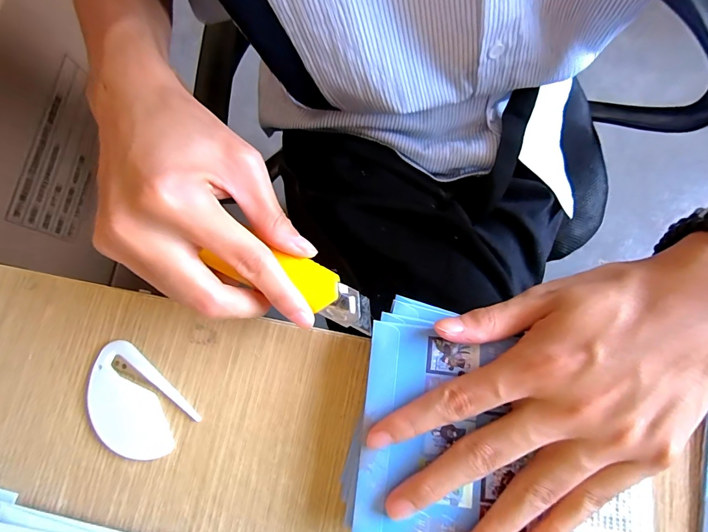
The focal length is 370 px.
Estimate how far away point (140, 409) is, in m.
0.215
